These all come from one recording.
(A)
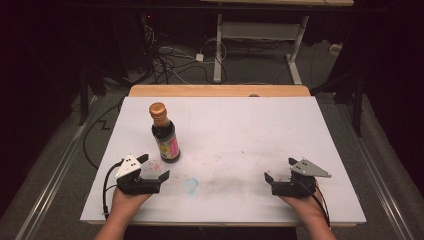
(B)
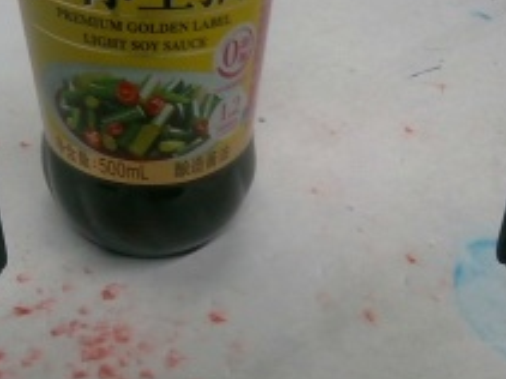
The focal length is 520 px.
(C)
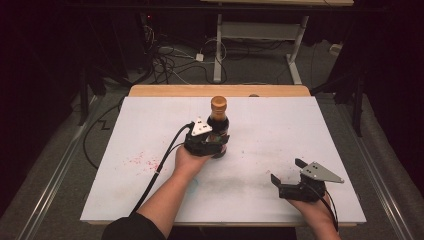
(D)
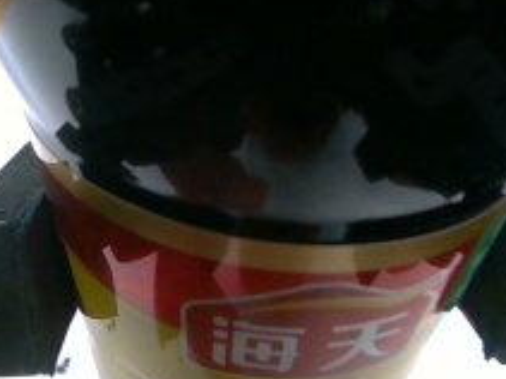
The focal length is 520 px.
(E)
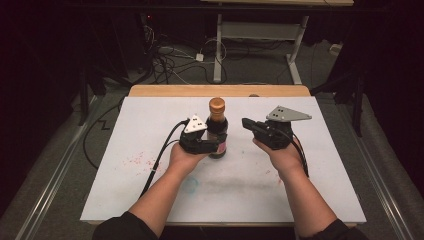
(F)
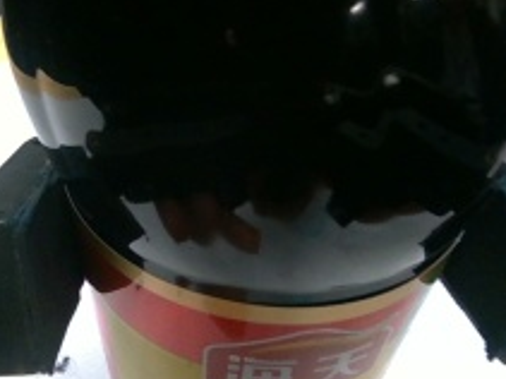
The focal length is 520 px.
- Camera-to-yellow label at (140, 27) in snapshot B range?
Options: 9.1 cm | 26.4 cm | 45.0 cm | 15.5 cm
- 15.5 cm
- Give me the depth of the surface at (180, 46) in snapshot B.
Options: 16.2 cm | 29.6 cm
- 16.2 cm
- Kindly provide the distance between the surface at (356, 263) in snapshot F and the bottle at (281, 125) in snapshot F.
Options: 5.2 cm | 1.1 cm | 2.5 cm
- 2.5 cm
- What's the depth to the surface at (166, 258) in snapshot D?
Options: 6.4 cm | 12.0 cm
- 6.4 cm
